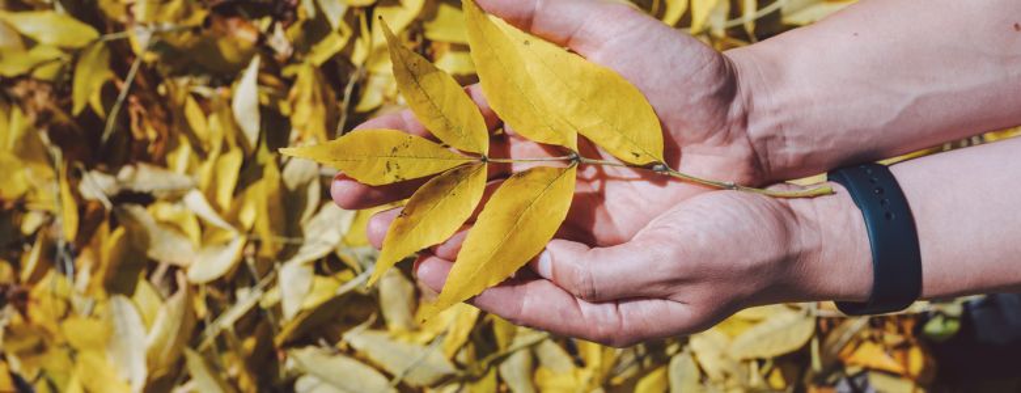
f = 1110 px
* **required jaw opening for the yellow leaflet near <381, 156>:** 2 cm.
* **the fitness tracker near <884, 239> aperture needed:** 2 cm.
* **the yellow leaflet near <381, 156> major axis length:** 8 cm.
